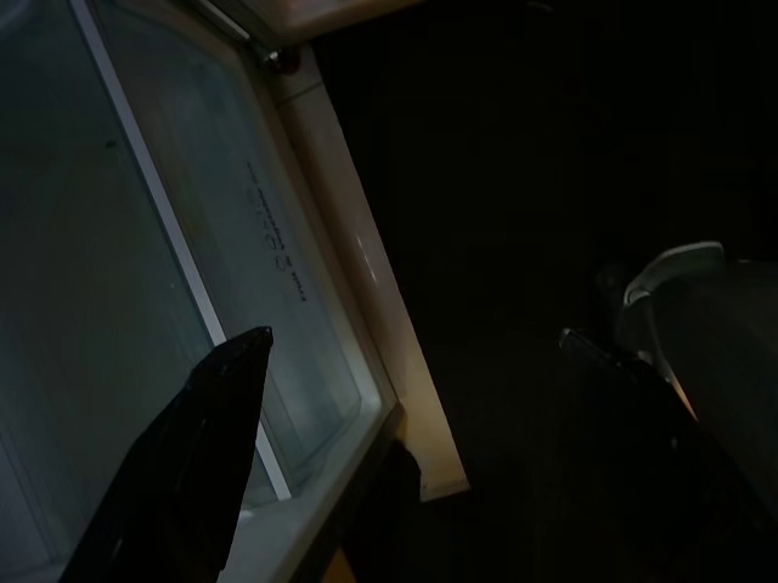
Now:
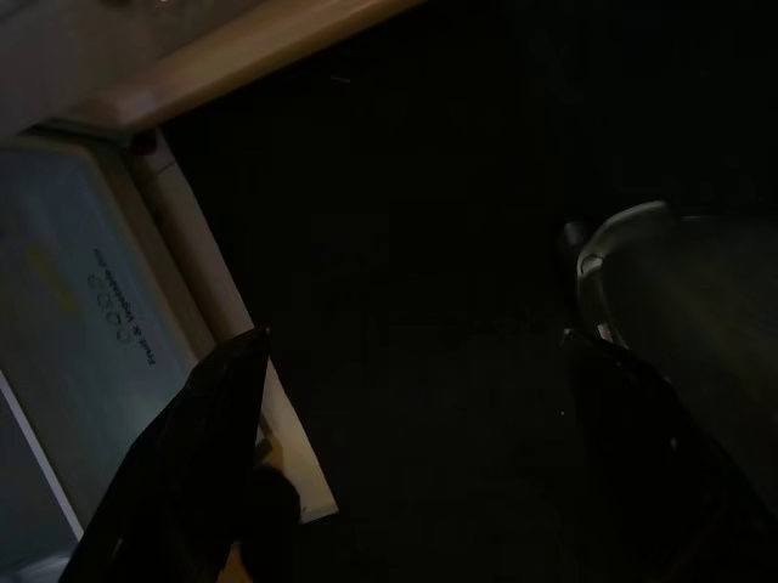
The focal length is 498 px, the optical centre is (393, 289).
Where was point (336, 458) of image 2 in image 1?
[468, 427]
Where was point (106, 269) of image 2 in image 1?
[260, 187]
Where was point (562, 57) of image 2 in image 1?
out of view
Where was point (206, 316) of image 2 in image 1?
[342, 258]
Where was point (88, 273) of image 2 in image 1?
[244, 188]
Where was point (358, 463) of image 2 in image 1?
[494, 434]
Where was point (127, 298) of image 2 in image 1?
[280, 222]
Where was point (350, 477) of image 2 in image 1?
[484, 450]
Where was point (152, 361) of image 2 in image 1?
[304, 296]
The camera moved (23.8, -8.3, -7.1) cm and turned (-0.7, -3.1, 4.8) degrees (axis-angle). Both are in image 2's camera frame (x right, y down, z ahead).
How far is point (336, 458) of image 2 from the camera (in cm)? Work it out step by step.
In image 1: (468, 427)
Lens distortion: small
Corrected for the turn = (468, 427) rotated by (0.7, 3.1, -4.8) degrees = (507, 414)
Shift in x = 507 − 336 = 171 px
Pixels from centre = 507 − 393 = 114 px
Depth = (focal length × move right − pixels from centre × move ahead) / shift = (498 × 23.8 − 114 × (-7.1)) / 171 = (11852.4 − (-809.4)) / 171 = 12661.8 / 171 = 74.0 cm
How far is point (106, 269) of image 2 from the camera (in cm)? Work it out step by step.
In image 1: (260, 187)
Lens distortion: small
Corrected for the turn = (260, 187) rotated by (0.7, 3.1, -4.8) degrees = (280, 192)
Shift in x = 280 − 106 = 174 px
Pixels from centre = 280 − 393 = -113 px
Depth = (focal length × move right − pixels from centre × move ahead) / shift = (498 × 23.8 − (-113) × (-7.1)) / 174 = (11852.4 − 802.3) / 174 = 11050.1 / 174 = 63.5 cm
